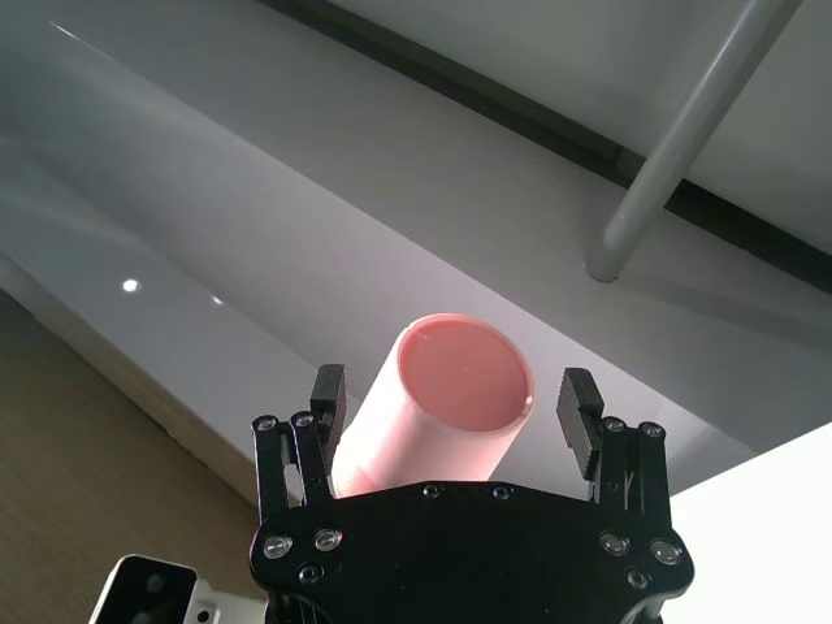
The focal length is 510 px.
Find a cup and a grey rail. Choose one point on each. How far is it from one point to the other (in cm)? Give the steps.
Cup: pixel (443, 417), depth ≈ 17.3 cm
Grey rail: pixel (689, 129), depth ≈ 54.9 cm
Gap in the image plane ≈ 37.0 cm
Depth gap = 54.9 - 17.3 = 37.6 cm
Straight-line distance = sqrt(gap in the image plane^2 + depth gap^2) = sqrt(37.0^2 + 37.6^2) = 52.8 cm
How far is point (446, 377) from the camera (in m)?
0.184
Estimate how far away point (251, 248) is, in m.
1.010
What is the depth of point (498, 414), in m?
0.182
